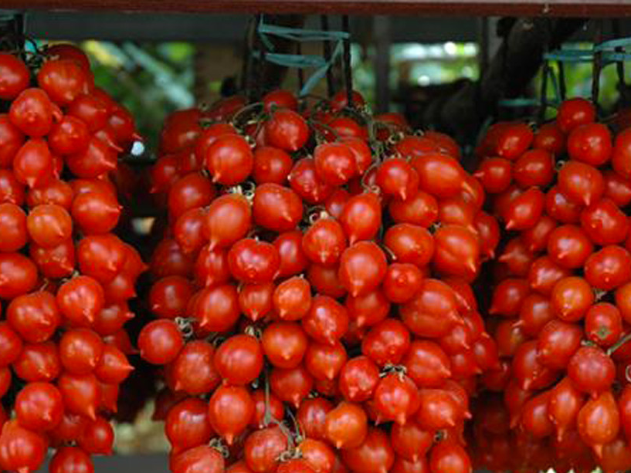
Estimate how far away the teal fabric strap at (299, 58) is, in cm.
177.9
